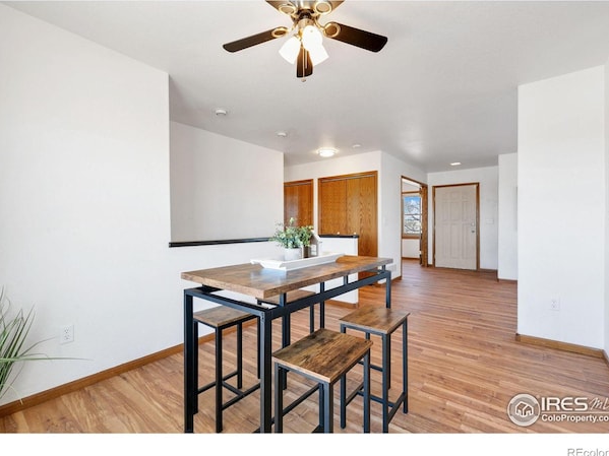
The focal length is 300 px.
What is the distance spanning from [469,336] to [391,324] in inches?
67.1

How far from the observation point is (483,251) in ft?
20.6

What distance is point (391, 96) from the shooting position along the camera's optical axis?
284 centimetres

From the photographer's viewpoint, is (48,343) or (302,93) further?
(302,93)

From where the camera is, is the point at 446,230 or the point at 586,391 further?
the point at 446,230

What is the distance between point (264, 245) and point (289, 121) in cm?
149

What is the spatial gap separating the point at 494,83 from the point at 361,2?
5.34 feet

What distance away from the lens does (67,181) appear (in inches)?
75.3

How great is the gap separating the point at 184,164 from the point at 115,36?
6.01ft

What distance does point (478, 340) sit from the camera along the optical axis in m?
2.70

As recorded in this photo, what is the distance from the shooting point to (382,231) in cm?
496

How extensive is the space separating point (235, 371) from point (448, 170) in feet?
20.3

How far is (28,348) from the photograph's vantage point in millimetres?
1751

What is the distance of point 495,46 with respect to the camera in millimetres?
2009

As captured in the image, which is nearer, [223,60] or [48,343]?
[48,343]

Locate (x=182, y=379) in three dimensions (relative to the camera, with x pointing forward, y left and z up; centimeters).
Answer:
(208, 85, -106)

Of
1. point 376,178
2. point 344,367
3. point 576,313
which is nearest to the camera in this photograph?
point 344,367

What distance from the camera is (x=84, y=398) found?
73.0 inches

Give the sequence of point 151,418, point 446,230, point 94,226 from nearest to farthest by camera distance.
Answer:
point 151,418, point 94,226, point 446,230

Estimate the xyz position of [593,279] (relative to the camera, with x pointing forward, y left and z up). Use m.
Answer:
(2.33, -2.30, -0.41)

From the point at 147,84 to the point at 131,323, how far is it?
1.83 m

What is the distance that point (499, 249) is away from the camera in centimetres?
536

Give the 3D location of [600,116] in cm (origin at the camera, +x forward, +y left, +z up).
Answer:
(229, -232, 87)
